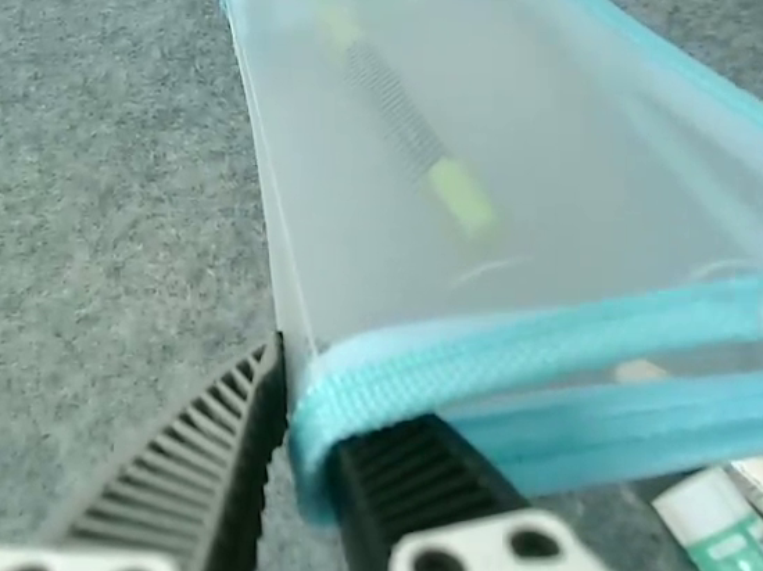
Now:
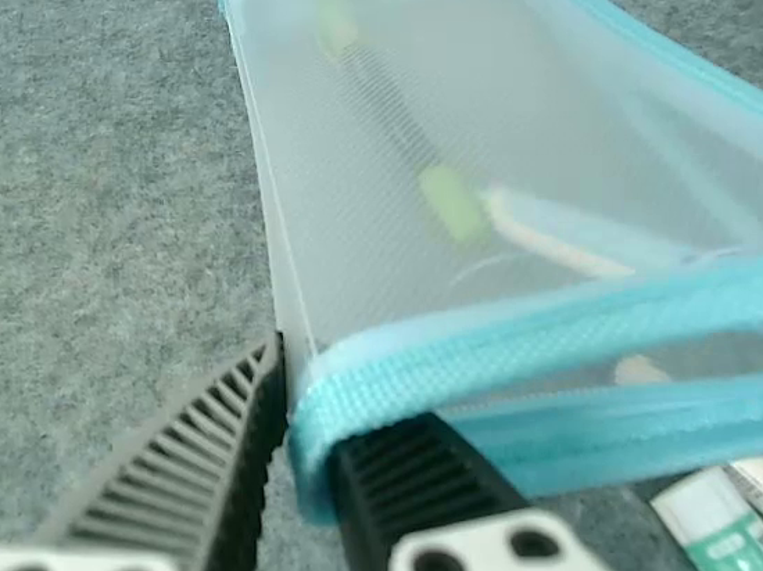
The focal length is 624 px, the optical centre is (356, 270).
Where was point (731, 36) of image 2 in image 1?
[734, 36]
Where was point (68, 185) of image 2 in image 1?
[70, 184]
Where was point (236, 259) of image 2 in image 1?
[237, 259]
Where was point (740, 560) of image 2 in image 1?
[741, 561]
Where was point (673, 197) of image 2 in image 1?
[675, 197]
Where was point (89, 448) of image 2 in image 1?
[91, 447]
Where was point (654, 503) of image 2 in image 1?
[654, 503]
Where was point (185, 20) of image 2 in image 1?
[186, 18]
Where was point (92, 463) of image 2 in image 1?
[93, 463]
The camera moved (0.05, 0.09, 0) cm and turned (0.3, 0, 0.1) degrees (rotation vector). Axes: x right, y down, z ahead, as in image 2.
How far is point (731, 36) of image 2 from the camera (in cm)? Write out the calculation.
In image 1: (734, 36)
Lens distortion: small
Without the rotation = (734, 36) rotated by (-0.3, 0, -0.1) degrees = (733, 39)
Parallax in y = 39 - 36 = 3 px, too small to triangulate
Depth ≈ 21.7 cm
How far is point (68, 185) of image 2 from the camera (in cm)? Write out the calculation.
In image 1: (70, 184)
Lens distortion: small
Without the rotation = (70, 184) rotated by (-0.3, 0, -0.1) degrees = (70, 188)
Parallax in y = 188 - 185 = 3 px, too small to triangulate
Depth ≈ 22.5 cm
